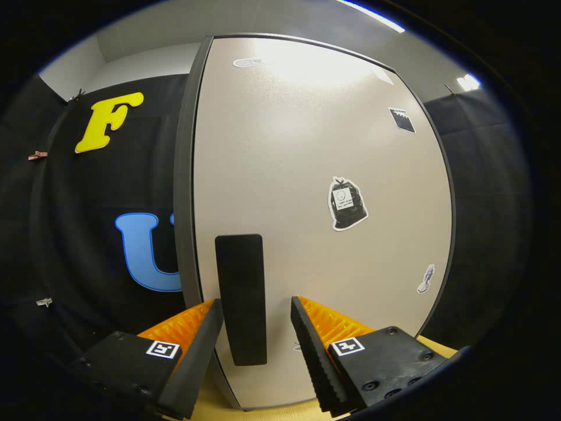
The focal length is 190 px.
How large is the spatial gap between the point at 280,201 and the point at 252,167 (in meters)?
0.040

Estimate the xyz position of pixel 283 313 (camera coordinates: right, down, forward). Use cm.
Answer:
(0.6, 10.7, 15.1)

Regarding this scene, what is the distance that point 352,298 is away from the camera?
16.6cm

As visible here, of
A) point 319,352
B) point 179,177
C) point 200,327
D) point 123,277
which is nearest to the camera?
point 319,352

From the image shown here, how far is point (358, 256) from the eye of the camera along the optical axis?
6.66 inches

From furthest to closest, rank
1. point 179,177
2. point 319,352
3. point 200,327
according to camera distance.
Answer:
point 179,177
point 200,327
point 319,352

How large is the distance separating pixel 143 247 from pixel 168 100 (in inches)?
25.67

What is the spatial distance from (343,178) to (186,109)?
6.57 inches

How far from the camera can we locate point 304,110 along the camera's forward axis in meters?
0.169

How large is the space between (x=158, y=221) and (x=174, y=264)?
0.546 feet

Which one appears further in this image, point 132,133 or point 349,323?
point 132,133

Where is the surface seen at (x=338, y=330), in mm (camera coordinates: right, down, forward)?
(36, 77, 86)

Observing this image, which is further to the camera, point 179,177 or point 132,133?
point 132,133

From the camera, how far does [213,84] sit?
152mm

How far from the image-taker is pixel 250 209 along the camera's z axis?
5.94 inches

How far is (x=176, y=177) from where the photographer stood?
0.456 feet

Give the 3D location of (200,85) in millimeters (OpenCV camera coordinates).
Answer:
(-78, -156, 149)

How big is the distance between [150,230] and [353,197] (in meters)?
0.592

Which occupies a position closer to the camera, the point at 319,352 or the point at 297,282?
the point at 319,352

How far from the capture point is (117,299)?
0.430 meters

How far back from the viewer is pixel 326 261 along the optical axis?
0.531ft

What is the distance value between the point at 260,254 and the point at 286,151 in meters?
0.102

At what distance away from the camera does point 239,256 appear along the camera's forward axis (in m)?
0.142
